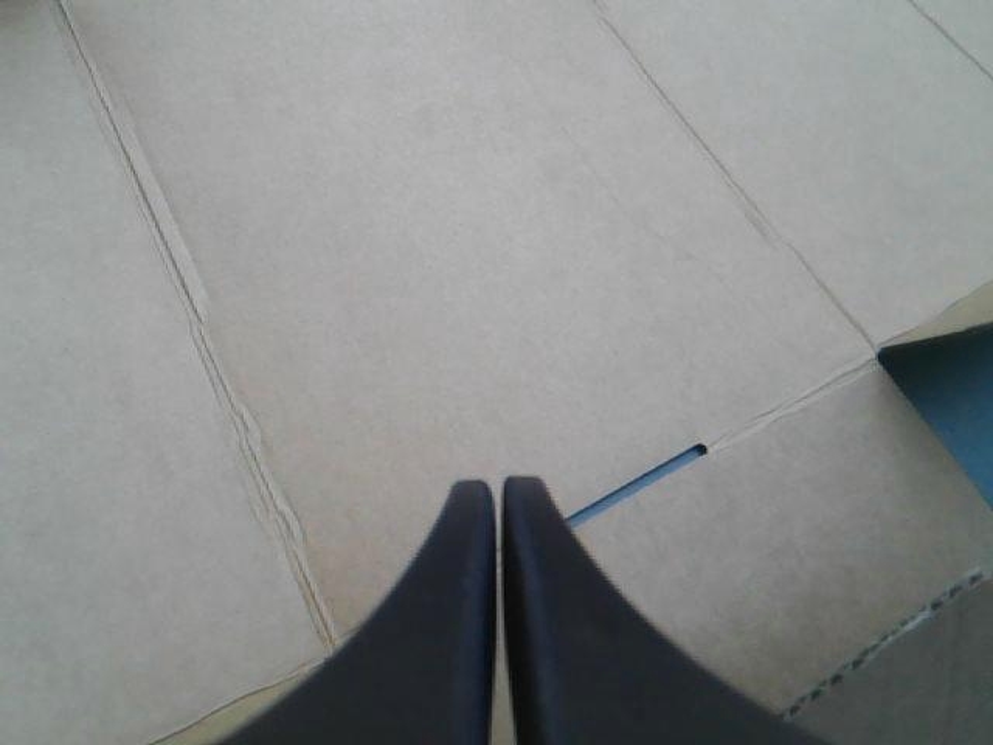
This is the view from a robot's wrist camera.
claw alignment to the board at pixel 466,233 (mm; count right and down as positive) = [-8, -12]
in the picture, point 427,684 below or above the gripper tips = below
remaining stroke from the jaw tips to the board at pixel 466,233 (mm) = 153
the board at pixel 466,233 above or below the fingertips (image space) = above
